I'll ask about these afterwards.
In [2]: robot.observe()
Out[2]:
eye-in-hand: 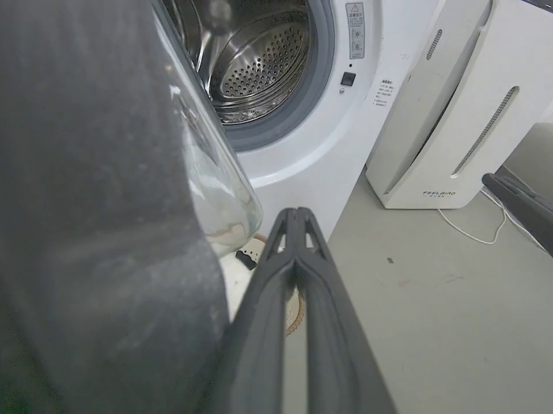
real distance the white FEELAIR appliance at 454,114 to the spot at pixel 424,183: 24.4 cm.
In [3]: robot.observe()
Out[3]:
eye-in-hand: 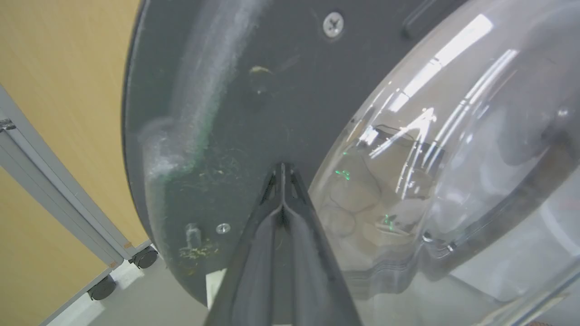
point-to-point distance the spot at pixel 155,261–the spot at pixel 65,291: 23.7 cm.
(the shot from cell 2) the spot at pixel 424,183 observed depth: 88.5 cm.
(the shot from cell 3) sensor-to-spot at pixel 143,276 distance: 66.7 cm.
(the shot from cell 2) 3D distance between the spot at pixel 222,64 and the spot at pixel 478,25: 65.9 cm.
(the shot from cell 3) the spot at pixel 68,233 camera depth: 54.9 cm.
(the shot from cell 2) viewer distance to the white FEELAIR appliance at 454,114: 71.4 cm.
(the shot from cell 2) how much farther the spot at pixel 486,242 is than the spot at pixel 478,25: 35.6 cm.
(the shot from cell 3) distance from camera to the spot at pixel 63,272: 56.9 cm.
